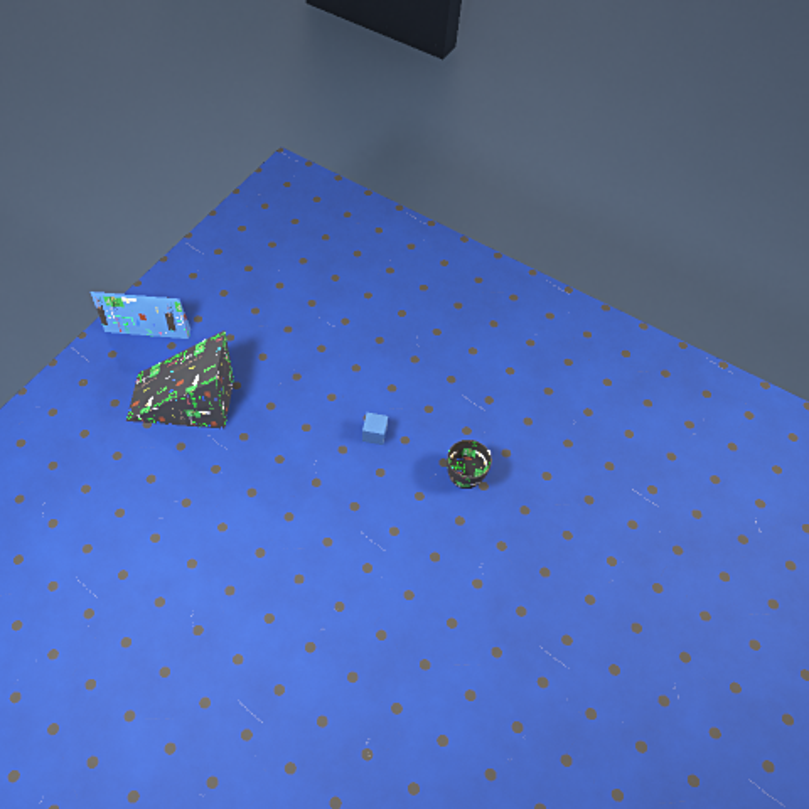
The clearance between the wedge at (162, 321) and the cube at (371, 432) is 0.252 metres.
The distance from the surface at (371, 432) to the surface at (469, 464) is 0.116 metres.
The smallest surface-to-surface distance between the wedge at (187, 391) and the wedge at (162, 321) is 0.058 metres.
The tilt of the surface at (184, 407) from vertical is 0°.
